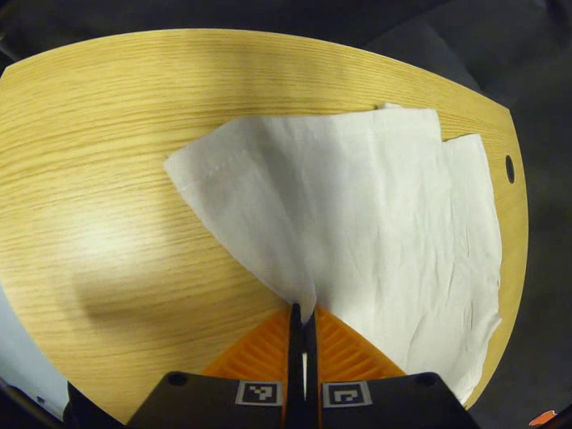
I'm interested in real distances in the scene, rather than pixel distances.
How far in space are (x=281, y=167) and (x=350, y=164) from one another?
57 millimetres

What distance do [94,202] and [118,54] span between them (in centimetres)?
12.1

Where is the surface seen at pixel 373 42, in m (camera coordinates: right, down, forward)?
(0.182, -0.423, 0.417)

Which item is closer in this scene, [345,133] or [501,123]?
[345,133]

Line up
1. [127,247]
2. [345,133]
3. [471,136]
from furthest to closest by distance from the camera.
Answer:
1. [471,136]
2. [345,133]
3. [127,247]

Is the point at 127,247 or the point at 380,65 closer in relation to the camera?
the point at 127,247

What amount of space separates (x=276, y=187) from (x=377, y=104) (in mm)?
138

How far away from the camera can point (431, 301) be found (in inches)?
9.01

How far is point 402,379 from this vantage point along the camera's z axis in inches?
2.37

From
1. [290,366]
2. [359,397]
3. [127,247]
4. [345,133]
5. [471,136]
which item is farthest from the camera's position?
[471,136]

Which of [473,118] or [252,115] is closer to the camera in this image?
[252,115]

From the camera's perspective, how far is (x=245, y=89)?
0.161 meters

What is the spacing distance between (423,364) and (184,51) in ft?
1.413

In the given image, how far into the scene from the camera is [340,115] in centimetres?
18.4

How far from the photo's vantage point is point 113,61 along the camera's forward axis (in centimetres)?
12.0

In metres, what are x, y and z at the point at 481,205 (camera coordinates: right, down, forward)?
(0.264, -0.012, 0.277)

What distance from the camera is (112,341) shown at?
0.408 feet

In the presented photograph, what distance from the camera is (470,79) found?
385 millimetres

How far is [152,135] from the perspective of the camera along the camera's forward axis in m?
0.138

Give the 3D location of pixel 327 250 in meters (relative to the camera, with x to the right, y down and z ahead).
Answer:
(0.029, 0.029, 0.178)

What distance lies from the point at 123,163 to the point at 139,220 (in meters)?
0.041

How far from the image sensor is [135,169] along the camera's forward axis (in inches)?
5.32

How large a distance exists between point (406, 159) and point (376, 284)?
12.9 centimetres
